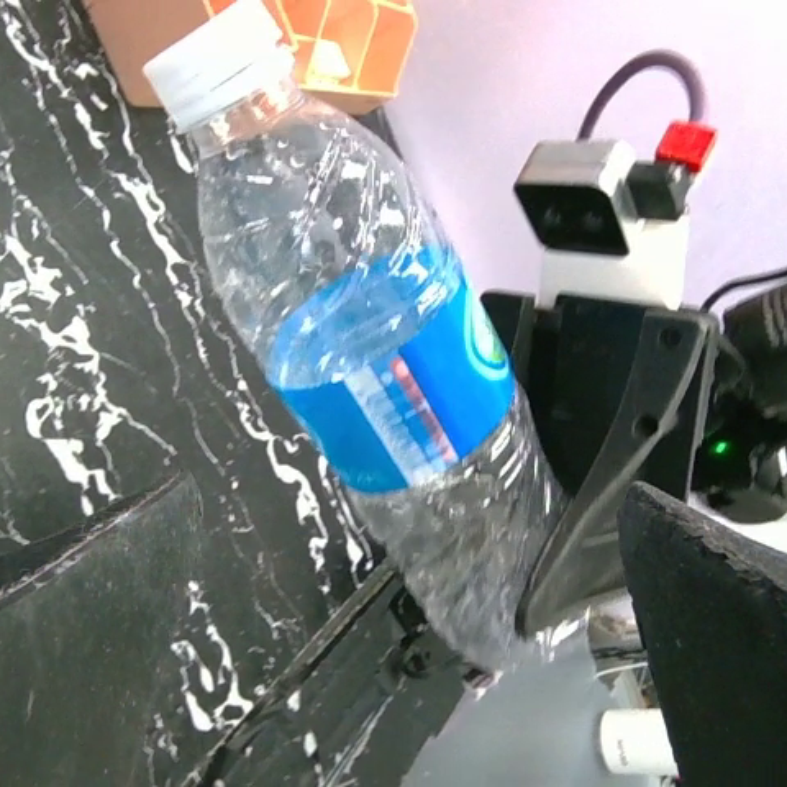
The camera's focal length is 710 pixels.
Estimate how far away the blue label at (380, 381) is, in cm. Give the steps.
True size: about 5.6 cm
Edge pixels: (306, 425), (487, 320)
Size in the image = sqrt((487 - 306)^2 + (425 - 320)^2) = 209 px
Distance = focal length * true size / size in the image = 710 * 5.6 / 209 = 19.0 cm
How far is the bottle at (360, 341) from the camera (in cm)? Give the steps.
True size: about 5.6 cm
Edge pixels: (279, 392), (465, 276)
Size in the image = sqrt((465 - 279)^2 + (392 - 276)^2) = 219 px
Distance = focal length * true size / size in the image = 710 * 5.6 / 219 = 18.2 cm
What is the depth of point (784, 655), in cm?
7.9
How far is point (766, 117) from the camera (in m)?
0.67
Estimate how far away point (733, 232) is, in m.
0.71
